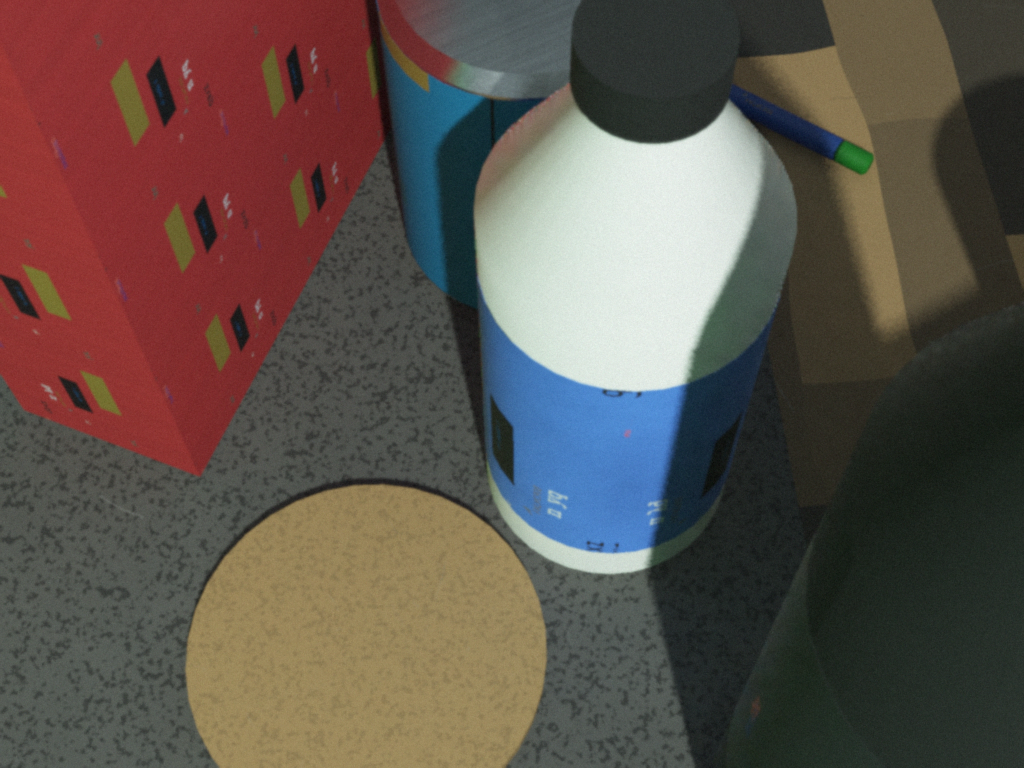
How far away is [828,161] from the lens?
18.60 inches

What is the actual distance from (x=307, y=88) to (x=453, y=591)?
0.141 meters

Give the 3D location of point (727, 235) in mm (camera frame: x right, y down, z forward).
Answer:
(42, -29, 290)

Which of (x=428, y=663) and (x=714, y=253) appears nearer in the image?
(x=714, y=253)

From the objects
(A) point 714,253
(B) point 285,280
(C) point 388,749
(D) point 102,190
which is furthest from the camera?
(B) point 285,280

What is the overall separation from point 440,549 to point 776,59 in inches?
8.05

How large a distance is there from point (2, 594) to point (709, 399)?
20.6cm

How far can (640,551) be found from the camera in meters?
0.396

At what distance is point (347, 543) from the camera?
40.8 cm

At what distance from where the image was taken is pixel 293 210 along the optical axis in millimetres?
421

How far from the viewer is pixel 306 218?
0.433 metres

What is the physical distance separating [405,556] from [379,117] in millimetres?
143

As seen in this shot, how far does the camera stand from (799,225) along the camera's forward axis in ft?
1.513

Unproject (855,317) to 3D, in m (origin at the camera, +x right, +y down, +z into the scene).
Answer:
(0.103, -0.020, 0.445)

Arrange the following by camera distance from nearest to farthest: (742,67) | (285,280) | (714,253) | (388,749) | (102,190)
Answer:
(714,253) < (102,190) < (388,749) < (285,280) < (742,67)

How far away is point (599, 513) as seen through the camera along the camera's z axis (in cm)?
37.2

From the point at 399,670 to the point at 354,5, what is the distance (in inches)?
7.17

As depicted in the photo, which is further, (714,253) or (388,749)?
(388,749)

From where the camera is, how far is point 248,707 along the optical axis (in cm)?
38.7

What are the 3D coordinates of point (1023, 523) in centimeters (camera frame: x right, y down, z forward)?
(6.3, 1.7, 18.3)

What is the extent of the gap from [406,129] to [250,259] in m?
0.056

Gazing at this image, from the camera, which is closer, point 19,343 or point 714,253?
point 714,253

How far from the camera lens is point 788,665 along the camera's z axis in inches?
10.37
